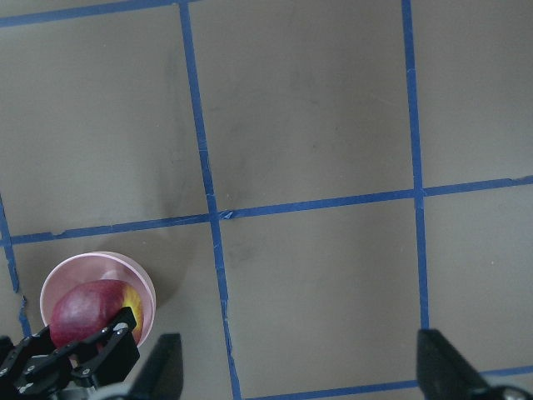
Query: Which is the shorter reach from the fingertips, the dark red apple or the small pink bowl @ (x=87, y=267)?
Result: The dark red apple.
